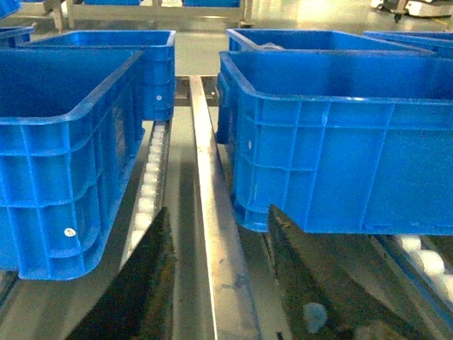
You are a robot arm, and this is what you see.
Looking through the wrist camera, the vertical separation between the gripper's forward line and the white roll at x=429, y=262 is 226 mm down.
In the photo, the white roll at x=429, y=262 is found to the right of the gripper.
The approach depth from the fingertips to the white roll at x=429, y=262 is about 172 mm.
